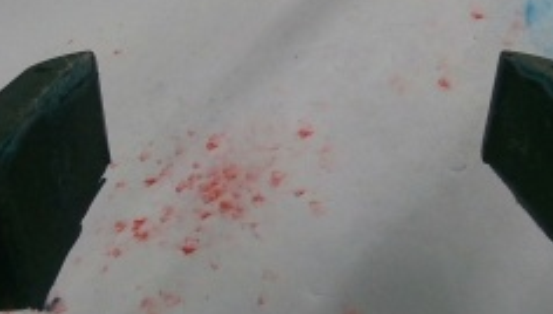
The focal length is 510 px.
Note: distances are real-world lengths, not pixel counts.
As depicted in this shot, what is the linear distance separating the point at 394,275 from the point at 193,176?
0.072m

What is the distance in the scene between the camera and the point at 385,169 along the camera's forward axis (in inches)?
5.79

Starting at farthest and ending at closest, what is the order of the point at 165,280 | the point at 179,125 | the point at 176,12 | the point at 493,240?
the point at 176,12 → the point at 179,125 → the point at 165,280 → the point at 493,240

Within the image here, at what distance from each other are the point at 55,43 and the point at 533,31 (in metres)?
0.199

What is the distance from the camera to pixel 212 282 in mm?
147

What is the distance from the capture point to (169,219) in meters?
0.162

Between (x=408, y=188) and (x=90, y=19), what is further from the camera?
(x=90, y=19)

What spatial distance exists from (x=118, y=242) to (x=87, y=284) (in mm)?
15

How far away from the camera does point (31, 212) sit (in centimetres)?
7.4

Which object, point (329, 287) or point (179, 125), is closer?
point (329, 287)

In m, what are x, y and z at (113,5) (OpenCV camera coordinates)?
(-0.077, -0.071, 0.232)

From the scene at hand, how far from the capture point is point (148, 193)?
170 mm

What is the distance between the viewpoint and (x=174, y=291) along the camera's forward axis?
149 mm

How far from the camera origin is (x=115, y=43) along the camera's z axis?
0.217 meters

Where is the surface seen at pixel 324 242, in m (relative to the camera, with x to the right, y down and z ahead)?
(0.013, 0.023, 0.142)

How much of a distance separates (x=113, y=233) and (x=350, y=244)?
0.255 ft

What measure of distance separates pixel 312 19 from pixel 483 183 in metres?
0.088

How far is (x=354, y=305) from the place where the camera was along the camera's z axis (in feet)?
0.430

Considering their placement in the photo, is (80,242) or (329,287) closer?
(329,287)

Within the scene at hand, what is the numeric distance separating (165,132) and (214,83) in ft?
0.084

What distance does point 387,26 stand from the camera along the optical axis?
0.570 ft

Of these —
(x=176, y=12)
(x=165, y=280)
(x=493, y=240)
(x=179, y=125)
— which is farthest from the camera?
(x=176, y=12)

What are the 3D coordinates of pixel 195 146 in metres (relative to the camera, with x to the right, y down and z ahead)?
(-0.028, -0.004, 0.174)
